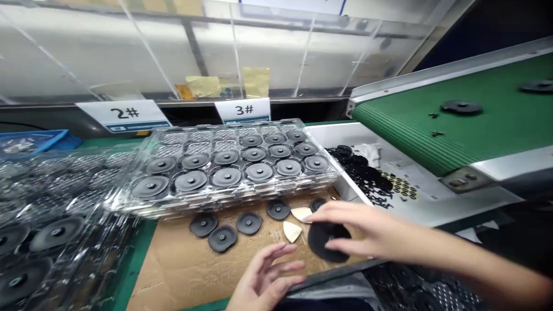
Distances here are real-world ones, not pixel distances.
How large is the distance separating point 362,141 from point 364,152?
0.104 metres

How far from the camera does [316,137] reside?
1.960 ft

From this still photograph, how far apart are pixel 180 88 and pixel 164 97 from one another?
76mm

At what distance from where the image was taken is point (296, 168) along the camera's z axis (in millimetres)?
355

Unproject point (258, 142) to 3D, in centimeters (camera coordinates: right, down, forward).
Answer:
(-5.5, -5.3, 42.6)

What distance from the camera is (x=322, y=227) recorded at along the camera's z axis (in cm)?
20.2

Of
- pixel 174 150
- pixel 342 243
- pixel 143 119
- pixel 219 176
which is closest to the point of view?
pixel 342 243

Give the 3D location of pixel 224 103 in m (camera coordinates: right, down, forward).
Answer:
(-0.202, -0.269, 0.542)

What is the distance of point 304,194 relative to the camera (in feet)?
1.519

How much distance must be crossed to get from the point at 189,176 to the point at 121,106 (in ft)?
1.543

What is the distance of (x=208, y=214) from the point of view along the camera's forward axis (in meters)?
0.382

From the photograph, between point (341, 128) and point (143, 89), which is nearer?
point (143, 89)

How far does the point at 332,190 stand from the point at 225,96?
1.899ft

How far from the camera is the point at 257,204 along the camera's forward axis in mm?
411

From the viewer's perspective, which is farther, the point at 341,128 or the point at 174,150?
the point at 341,128

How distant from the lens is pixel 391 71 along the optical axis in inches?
23.01

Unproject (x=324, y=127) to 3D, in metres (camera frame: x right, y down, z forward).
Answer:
(0.206, -0.161, 0.604)

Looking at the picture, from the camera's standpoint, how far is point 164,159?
35.7 cm

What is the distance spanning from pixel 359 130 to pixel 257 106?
0.484 meters

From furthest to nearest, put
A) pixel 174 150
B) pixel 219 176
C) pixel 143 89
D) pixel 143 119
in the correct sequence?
pixel 143 119, pixel 143 89, pixel 174 150, pixel 219 176

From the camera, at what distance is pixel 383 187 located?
0.478 metres

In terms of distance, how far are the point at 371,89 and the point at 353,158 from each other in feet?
1.033

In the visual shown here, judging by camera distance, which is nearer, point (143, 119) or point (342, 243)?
point (342, 243)
